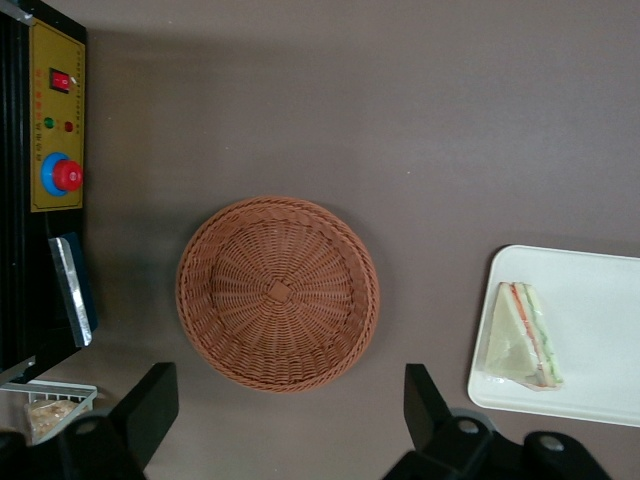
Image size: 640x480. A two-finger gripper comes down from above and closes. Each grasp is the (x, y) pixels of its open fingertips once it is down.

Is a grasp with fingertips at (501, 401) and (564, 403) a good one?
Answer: No

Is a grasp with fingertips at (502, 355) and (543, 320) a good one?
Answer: No

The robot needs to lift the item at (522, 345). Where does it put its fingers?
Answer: [[518, 389], [560, 353]]

